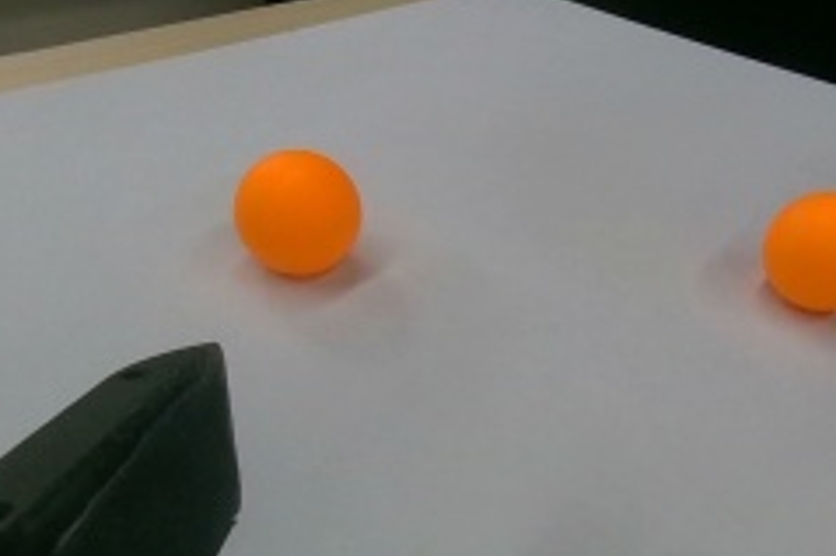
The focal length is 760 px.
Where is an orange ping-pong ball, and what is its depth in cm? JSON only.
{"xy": [823, 236], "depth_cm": 24.2}
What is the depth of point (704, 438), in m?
0.212
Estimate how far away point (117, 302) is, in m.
0.231
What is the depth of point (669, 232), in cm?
30.0
